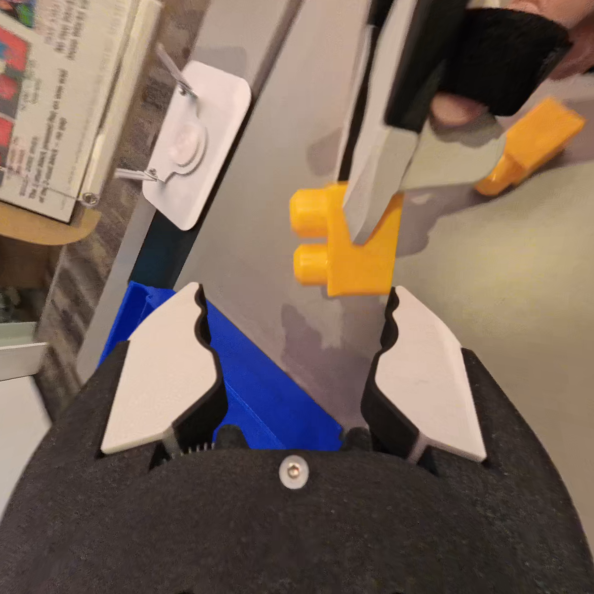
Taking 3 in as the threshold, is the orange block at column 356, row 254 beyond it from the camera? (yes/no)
Yes.
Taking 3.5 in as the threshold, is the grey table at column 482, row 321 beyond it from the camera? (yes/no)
Yes.
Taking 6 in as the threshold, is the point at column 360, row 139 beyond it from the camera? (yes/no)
No.
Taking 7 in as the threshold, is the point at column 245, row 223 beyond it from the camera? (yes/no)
Yes.
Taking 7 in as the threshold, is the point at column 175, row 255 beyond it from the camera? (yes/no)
Yes.
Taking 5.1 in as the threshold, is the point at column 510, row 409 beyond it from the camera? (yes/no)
No.
